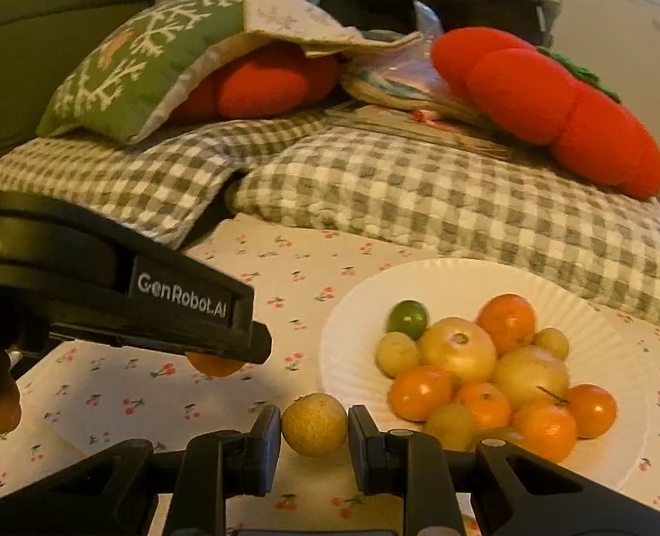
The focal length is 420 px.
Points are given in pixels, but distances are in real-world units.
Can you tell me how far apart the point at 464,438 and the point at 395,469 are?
0.357 feet

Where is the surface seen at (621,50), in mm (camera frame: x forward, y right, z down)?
(1516, 1446, -1138)

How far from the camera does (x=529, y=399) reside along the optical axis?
8.02 inches

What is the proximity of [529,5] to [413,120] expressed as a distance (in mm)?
675

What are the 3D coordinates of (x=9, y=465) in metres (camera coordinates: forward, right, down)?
(0.190, -0.207, 0.121)

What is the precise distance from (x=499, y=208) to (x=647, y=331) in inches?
7.43

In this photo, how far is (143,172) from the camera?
0.42 m

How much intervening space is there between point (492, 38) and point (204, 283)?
21.12 inches

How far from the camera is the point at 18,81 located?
58.3 cm

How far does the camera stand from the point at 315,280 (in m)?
0.36

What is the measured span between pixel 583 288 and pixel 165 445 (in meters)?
0.37

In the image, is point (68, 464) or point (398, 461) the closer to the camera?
point (398, 461)

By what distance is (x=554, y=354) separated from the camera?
22.6cm

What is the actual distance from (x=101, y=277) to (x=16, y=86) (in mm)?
825

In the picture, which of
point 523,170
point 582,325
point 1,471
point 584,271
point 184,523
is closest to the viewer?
point 184,523

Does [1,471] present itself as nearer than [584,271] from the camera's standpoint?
Yes

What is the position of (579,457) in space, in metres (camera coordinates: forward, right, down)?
(0.183, 0.138, 0.098)

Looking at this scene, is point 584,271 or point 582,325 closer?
point 582,325

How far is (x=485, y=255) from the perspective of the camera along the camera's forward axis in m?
0.38

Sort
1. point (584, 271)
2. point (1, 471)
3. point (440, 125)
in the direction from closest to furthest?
point (1, 471) < point (584, 271) < point (440, 125)

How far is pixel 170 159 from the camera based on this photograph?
424 millimetres

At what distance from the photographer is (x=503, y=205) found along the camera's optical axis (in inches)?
15.02

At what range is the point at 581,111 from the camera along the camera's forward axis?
1.301 ft
